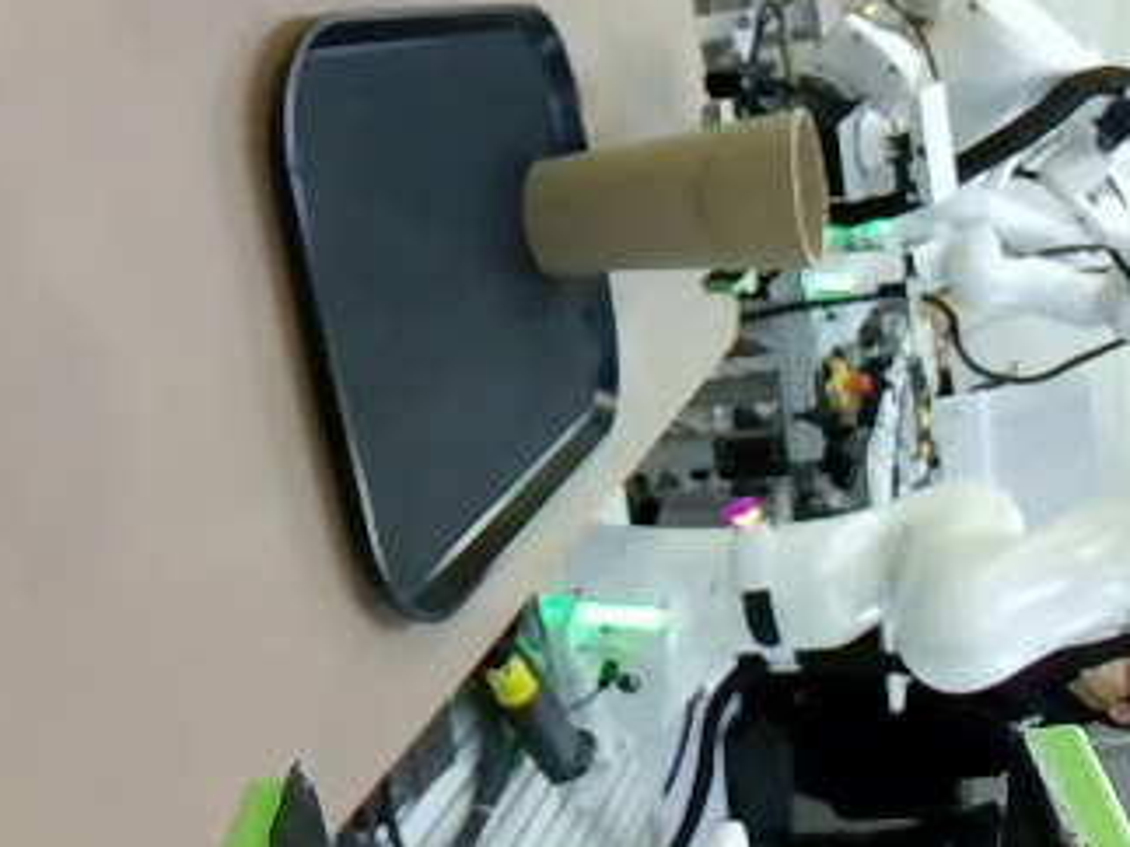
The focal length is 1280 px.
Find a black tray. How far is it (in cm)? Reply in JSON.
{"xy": [470, 379], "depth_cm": 62.7}
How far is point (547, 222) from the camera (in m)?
0.71
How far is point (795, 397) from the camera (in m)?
2.52
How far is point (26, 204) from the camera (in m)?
0.35
